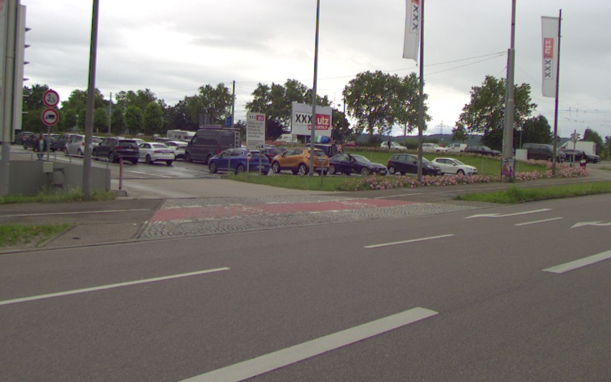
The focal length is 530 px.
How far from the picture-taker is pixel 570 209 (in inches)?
689

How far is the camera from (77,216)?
10.8 meters

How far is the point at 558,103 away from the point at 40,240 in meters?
35.0

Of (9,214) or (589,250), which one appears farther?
(9,214)

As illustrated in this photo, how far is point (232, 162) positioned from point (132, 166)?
6217mm

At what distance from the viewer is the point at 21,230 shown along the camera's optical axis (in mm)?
8794

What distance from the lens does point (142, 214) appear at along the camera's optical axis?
1187 cm

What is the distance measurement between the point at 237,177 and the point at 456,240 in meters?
15.4

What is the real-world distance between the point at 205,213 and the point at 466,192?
42.4ft

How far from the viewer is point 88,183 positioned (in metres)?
13.6

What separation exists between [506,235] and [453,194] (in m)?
9.86

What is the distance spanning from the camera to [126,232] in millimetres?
9610

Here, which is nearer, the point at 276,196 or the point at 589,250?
the point at 589,250

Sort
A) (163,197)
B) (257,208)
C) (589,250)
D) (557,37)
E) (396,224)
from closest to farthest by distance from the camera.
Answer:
(589,250)
(396,224)
(257,208)
(163,197)
(557,37)

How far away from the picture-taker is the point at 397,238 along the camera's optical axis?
10288mm

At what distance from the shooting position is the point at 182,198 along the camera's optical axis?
15.2 metres

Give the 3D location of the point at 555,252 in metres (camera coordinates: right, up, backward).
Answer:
(4.01, -0.94, -9.09)

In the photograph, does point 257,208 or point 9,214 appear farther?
point 257,208

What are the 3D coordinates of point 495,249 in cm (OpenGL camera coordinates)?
(315, -93, -930)

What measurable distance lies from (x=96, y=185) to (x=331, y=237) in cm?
923

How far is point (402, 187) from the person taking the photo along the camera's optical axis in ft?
76.3

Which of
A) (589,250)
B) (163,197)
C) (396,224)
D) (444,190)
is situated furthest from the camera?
(444,190)

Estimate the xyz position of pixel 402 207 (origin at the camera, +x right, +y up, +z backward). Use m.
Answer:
(2.97, -0.48, -16.84)
